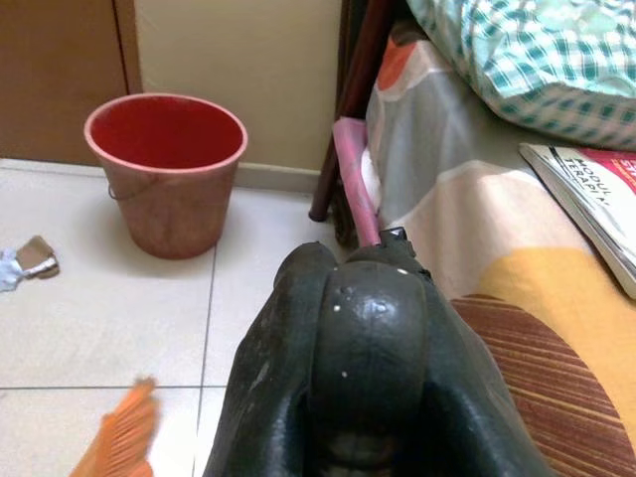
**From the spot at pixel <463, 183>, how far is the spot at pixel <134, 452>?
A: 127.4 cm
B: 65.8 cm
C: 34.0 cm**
B

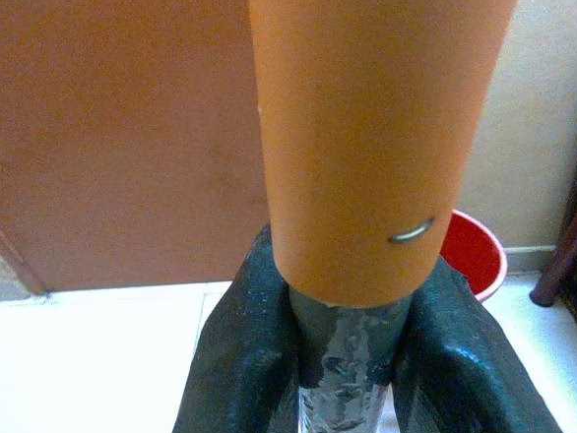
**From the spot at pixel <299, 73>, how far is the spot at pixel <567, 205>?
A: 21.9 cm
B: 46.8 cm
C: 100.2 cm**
C

